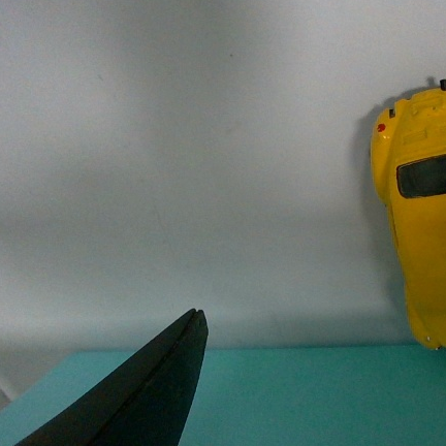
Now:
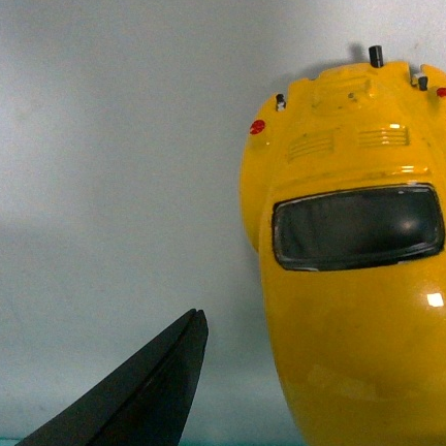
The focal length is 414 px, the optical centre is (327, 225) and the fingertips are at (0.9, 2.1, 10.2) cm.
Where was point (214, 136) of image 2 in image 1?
[343, 138]
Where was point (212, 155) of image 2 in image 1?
[342, 149]
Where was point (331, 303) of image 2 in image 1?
[430, 212]
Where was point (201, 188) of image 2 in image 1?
[336, 170]
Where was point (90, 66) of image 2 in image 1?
[273, 103]
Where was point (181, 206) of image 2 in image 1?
[325, 183]
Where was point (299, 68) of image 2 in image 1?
[399, 93]
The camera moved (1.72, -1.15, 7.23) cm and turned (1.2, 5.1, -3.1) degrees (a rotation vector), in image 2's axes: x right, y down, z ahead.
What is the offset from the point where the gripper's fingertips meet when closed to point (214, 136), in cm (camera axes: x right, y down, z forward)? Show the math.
In image 1: (343, 138)
Lens distortion: small
With the camera's turn undone = (343, 138) rotated by (-1.2, -5.1, 3.1) degrees = (311, 147)
Disparity in x = 311 - 214 = 97 px
Pixels from centre = 311 - 327 = -16 px
Depth = (focal length × move right - pixels from centre × move ahead) / disparity = (414 × 1.72 - (-16) × 7.23) / 97 = (712.08 - (-115.68)) / 97 = 827.76 / 97 = 8.5 cm
Right of the camera = (x - centre x) × depth / focal length = (214 - 327) × 8.5 / 414 = -2.3 cm
Down from the camera = (y - centre y) × depth / focal length = (136 - 225) × 8.5 / 414 = -1.8 cm
Offset = (right, down, depth) - fingertips = (-2.3, -1.8, 8.5) - (0.9, 2.1, 10.2) = (-3.2, -3.9, -1.7) cm
Would the fingertips close on that exact spot? no
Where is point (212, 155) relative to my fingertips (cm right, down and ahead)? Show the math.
In image 1: (342, 149)
Lens distortion: small
With the camera's turn undone = (342, 149) rotated by (-1.2, -5.1, 3.1) degrees = (309, 158)
Disparity in x = 309 - 212 = 97 px
Pixels from centre = 309 - 327 = -18 px
Depth = (focal length × move right - pixels from centre × move ahead) / disparity = (414 × 1.72 - (-18) × 7.23) / 97 = (712.08 - (-130.14)) / 97 = 842.22 / 97 = 8.7 cm
Right of the camera = (x - centre x) × depth / focal length = (212 - 327) × 8.7 / 414 = -2.4 cm
Down from the camera = (y - centre y) × depth / focal length = (155 - 225) × 8.7 / 414 = -1.5 cm
Offset = (right, down, depth) - fingertips = (-2.4, -1.5, 8.7) - (0.9, 2.1, 10.2) = (-3.3, -3.6, -1.5) cm
Would the fingertips close on that exact spot? no
